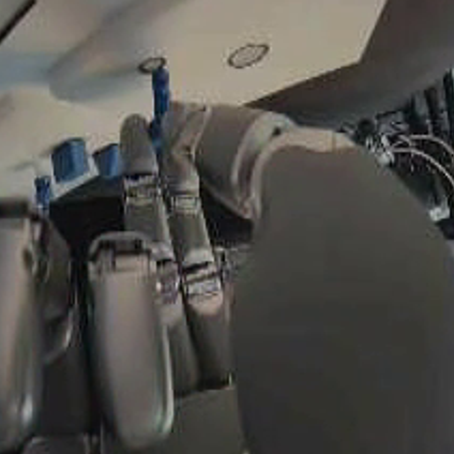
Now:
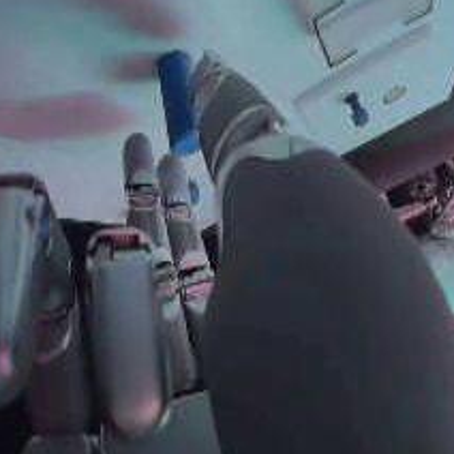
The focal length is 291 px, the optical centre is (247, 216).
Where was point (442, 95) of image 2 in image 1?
[354, 56]
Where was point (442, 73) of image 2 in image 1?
[343, 26]
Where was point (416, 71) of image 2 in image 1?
[285, 19]
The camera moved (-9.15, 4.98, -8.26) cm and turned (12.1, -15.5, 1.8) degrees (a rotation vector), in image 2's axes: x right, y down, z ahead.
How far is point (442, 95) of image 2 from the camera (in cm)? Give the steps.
Match in image 1: (354, 56)
Lens distortion: too large to triangulate
Depth ≈ 27.3 cm
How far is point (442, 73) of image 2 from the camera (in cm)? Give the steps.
Match in image 1: (343, 26)
Lens distortion: too large to triangulate
Depth ≈ 22.7 cm
